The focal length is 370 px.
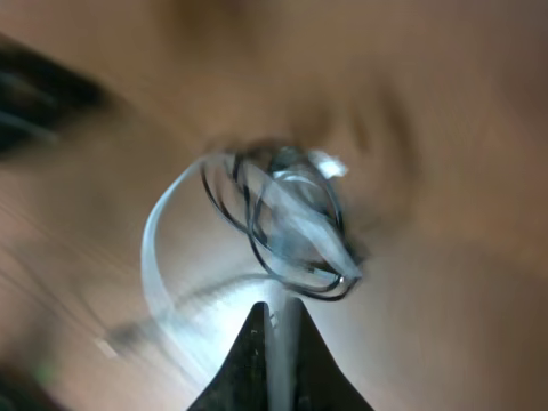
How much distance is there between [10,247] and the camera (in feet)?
1.524

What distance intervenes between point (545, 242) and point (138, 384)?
0.442 metres

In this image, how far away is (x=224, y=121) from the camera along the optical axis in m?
0.388

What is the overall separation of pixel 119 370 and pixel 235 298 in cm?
17.6

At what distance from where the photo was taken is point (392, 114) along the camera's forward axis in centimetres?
34.8

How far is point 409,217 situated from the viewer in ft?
1.140

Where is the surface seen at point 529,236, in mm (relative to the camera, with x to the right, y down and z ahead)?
(223, 27, 324)

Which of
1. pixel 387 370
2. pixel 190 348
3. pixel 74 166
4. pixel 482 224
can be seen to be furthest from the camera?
pixel 74 166

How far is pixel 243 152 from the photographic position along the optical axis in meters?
0.384

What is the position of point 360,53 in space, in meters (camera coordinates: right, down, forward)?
(0.082, -0.145, 0.353)

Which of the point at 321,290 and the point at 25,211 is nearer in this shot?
the point at 321,290

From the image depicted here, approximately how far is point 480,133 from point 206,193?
10.61 inches

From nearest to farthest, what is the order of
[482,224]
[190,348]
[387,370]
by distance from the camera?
[482,224], [387,370], [190,348]

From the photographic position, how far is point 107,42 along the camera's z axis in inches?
16.48

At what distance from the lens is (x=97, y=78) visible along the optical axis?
42.3cm

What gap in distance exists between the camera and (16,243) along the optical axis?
18.19 inches

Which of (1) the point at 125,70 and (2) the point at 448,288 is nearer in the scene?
(2) the point at 448,288

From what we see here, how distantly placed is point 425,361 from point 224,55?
0.362 m

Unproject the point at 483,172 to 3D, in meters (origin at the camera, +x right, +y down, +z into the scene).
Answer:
(0.187, -0.029, 0.331)

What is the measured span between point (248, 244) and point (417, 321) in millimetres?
179

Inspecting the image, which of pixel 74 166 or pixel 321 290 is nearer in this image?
pixel 321 290

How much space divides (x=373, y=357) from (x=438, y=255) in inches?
4.61

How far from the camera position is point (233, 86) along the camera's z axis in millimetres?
384
